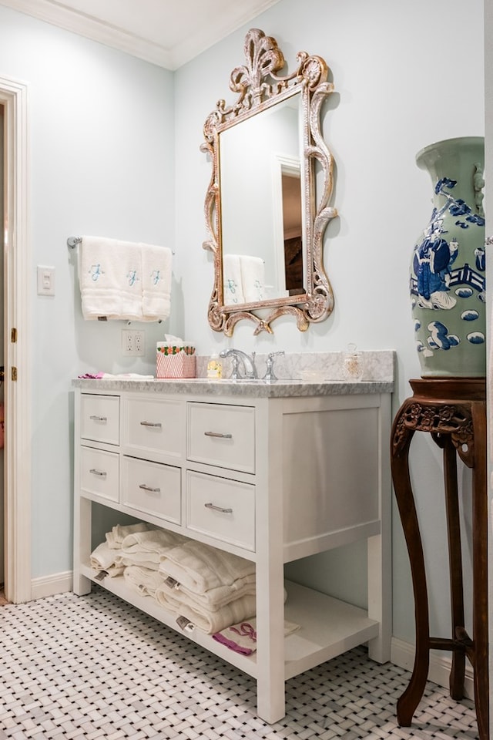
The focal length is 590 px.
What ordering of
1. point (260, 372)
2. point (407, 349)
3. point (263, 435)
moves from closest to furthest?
point (263, 435), point (407, 349), point (260, 372)

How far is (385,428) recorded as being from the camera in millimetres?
1862

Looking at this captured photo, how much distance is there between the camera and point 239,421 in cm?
162

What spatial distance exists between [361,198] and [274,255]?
1.48ft

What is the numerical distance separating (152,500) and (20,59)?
72.6 inches

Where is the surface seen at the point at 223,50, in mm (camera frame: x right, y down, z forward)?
(-101, -1416, 2596)

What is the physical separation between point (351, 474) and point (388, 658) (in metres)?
0.62

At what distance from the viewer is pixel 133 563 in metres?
2.16

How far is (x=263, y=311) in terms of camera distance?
93.9 inches

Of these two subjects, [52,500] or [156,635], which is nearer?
[156,635]

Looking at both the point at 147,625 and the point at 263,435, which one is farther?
the point at 147,625

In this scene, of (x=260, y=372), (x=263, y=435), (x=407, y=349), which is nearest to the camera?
(x=263, y=435)

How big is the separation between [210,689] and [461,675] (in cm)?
71

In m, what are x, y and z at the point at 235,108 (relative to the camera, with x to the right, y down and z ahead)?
(-0.05, -1.11, 2.48)

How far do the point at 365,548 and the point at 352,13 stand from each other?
5.97 feet

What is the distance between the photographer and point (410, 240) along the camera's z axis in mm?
1823

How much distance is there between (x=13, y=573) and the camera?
7.72 feet

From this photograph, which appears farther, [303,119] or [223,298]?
[223,298]

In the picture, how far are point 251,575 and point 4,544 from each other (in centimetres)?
124

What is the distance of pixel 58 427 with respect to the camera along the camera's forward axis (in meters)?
2.49

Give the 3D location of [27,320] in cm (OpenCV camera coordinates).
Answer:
(-89, -20, 238)

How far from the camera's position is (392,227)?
188cm

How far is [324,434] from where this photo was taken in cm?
169
